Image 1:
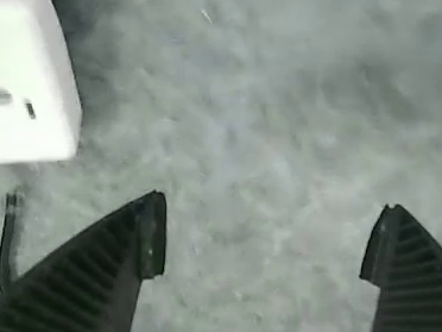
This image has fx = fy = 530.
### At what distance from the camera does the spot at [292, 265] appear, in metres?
about 0.204 m

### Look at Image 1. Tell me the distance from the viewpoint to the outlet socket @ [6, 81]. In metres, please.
about 0.133 m

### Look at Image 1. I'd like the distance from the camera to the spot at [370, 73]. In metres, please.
about 0.163 m

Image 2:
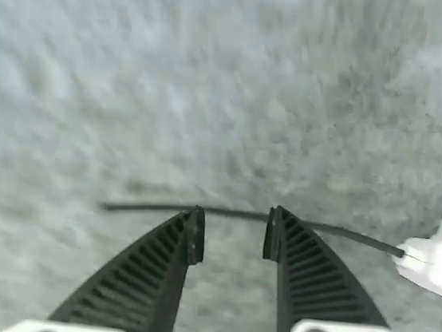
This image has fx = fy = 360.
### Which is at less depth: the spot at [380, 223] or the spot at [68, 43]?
the spot at [68, 43]

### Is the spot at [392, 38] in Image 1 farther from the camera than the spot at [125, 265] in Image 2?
yes

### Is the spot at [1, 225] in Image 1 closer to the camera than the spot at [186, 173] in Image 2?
no

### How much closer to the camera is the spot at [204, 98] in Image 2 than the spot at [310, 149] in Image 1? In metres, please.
0.023 m

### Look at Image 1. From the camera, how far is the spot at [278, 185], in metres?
about 0.184 m

